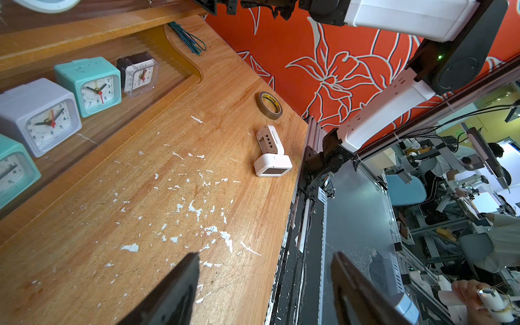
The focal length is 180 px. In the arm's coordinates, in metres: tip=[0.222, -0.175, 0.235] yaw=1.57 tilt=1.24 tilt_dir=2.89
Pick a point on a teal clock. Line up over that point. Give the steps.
Teal clock: at (89, 77)
Where the gripper would land: (164, 294)
Offset right in the picture ~ -0.172 m
Offset up in the picture ~ 0.198 m
Picture right, in the arm's axes = (cos(yaw), sin(yaw)) = (cos(1.57), sin(1.57)) = (0.001, 1.000)
Picture up, in the arm's axes = (-sin(yaw), cos(yaw)) = (-1.000, 0.001)
Move = offset right * picture right + offset up * picture up = -0.172 * (0.001, 1.000) + 0.198 * (-1.000, 0.001) = (-0.198, -0.172) m
Target = tip + move = (0.222, -0.175) + (-0.198, -0.172) = (0.024, -0.347) m
Length of the move = sqrt((-0.198)**2 + (-0.172)**2) = 0.262 m
Lined up already (within 0.02 m)? 0.262 >= 0.02, so no
